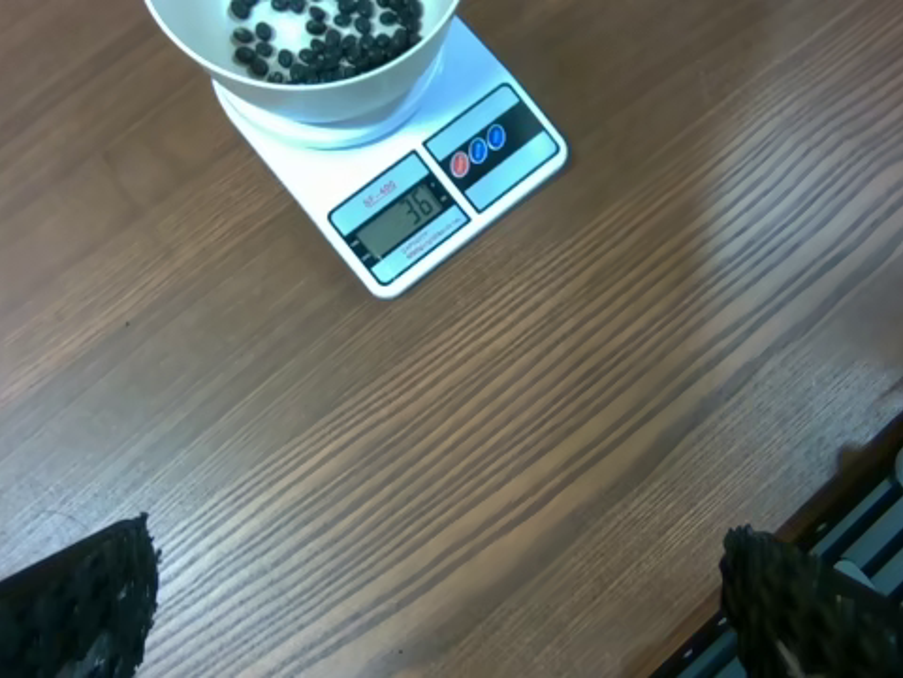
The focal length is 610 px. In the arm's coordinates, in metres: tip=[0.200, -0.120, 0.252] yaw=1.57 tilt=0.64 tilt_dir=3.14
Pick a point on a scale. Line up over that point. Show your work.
Scale: at (403, 179)
Spot straight below the gripper: (448, 482)
Error right in the image ~ -0.029 m
Error up in the image ~ 0.176 m
Image right, in the arm's axes = (cos(yaw), sin(yaw)) = (cos(1.57), sin(1.57)) = (0.001, 1.000)
Image up, in the arm's axes = (-sin(yaw), cos(yaw)) = (-1.000, 0.001)
Move = error right * image right + error up * image up = -0.029 * (0.001, 1.000) + 0.176 * (-1.000, 0.001) = (-0.176, -0.029) m
Goal = tip + move = (0.200, -0.120) + (-0.176, -0.029) = (0.024, -0.149) m
Length of the move = sqrt((-0.176)**2 + (-0.029)**2) = 0.178 m
Lined up to begin with (within 0.02 m)? 0.178 >= 0.02, so no
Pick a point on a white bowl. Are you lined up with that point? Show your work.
White bowl: at (315, 104)
Spot straight below the gripper: (448, 482)
Error right in the image ~ -0.068 m
Error up in the image ~ 0.184 m
Image right, in the arm's axes = (cos(yaw), sin(yaw)) = (cos(1.57), sin(1.57)) = (0.001, 1.000)
Image up, in the arm's axes = (-sin(yaw), cos(yaw)) = (-1.000, 0.001)
Move = error right * image right + error up * image up = -0.068 * (0.001, 1.000) + 0.184 * (-1.000, 0.001) = (-0.184, -0.068) m
Goal = tip + move = (0.200, -0.120) + (-0.184, -0.068) = (0.016, -0.188) m
Length of the move = sqrt((-0.184)**2 + (-0.068)**2) = 0.196 m
Lined up (within 0.02 m)? 0.196 >= 0.02, so no
